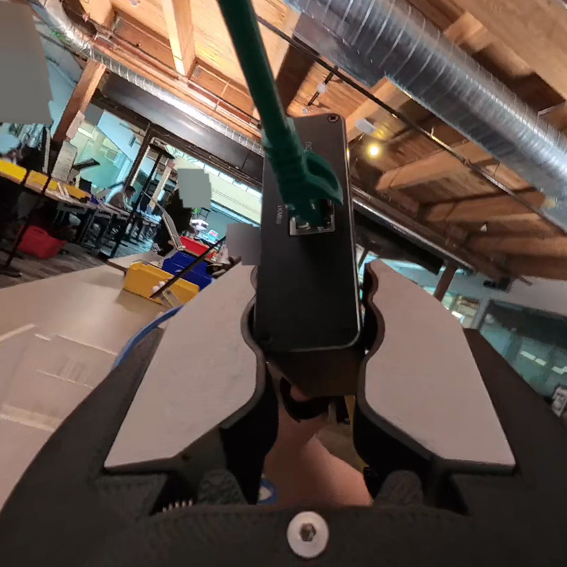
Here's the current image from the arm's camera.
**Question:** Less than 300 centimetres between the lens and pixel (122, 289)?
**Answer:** yes

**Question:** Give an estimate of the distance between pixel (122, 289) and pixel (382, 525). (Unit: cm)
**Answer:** 158.9 centimetres

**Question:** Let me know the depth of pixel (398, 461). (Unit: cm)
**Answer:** 6.6 centimetres

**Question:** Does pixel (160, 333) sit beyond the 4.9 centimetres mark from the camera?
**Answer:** yes

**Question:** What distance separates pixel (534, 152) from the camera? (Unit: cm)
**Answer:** 251.9 centimetres

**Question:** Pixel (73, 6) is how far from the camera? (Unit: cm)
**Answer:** 523.7 centimetres

